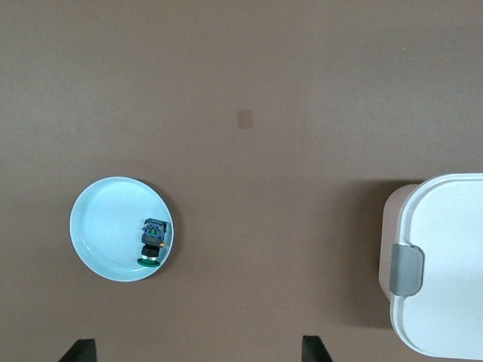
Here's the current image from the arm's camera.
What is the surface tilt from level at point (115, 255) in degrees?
1°

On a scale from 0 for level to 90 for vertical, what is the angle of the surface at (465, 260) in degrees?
1°

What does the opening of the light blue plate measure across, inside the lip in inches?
6.4in

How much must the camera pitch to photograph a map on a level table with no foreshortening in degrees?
5°

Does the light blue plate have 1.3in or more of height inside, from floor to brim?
no

